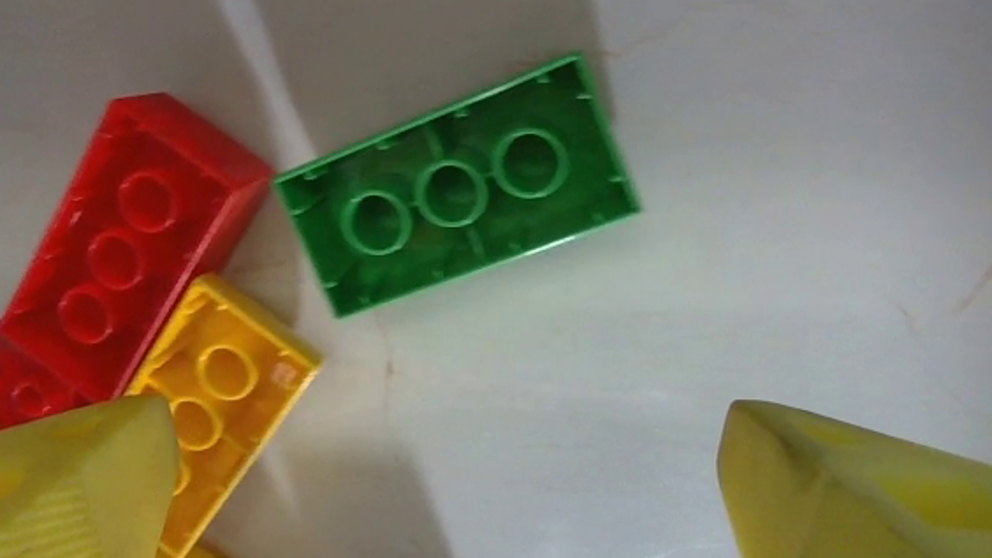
Input: Tell me if the green lego would slide into a 2 inches opening without touching the sides. True or false?
Output: true
Input: Roughly how long would you say the green lego is? (in inches)
Output: 2.4 inches
Input: Find the distance between the yellow brick located at 229,370 and the camera. (in inches)
Output: 5.9 inches
